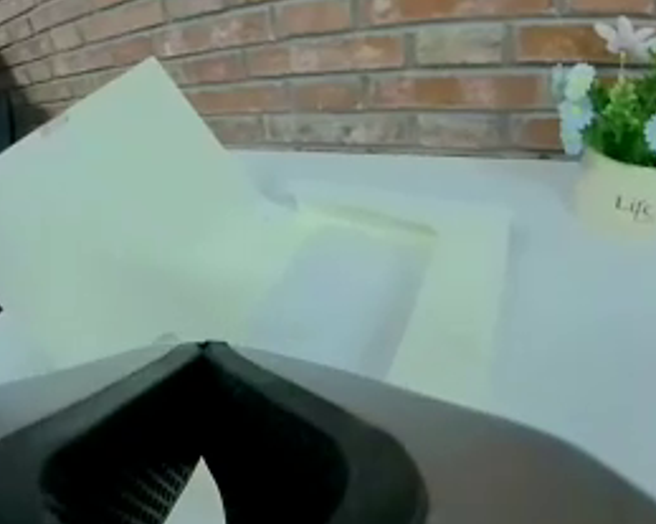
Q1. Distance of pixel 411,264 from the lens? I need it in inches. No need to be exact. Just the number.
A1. 16

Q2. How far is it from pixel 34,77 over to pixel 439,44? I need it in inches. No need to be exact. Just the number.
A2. 36

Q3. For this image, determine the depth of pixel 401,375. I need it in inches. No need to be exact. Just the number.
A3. 13

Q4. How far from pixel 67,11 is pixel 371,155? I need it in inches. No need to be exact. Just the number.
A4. 26

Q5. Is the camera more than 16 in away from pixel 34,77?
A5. yes

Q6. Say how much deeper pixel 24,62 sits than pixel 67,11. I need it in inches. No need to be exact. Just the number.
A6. 5

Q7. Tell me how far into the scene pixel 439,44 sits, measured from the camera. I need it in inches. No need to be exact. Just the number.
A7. 18

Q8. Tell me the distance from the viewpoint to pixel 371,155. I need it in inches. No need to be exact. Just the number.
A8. 23

